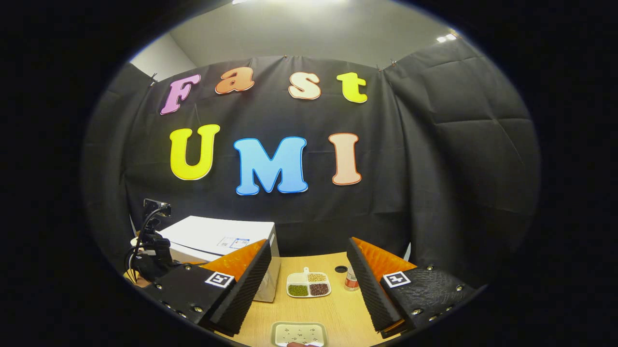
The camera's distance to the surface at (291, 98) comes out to 686 millimeters.
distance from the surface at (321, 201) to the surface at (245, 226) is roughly 376 millimeters
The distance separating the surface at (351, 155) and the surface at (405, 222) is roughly 509 millimeters.
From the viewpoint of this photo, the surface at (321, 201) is 730 millimeters away.
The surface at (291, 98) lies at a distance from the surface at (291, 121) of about 152 millimeters.
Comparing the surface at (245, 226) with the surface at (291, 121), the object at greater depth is the surface at (291, 121).
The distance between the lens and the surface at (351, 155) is 740 millimeters.
